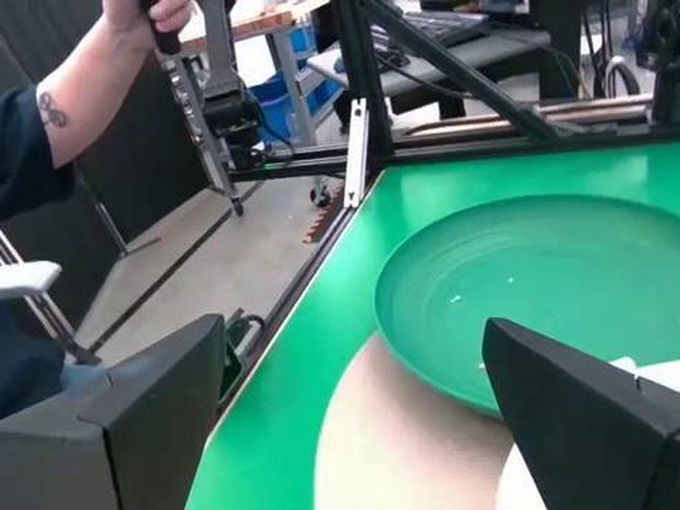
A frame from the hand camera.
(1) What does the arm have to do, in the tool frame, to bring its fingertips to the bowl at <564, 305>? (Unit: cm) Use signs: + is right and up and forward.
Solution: (18.5, -10.4, 22.6)
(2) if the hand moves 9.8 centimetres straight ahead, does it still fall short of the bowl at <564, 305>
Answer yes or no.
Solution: yes
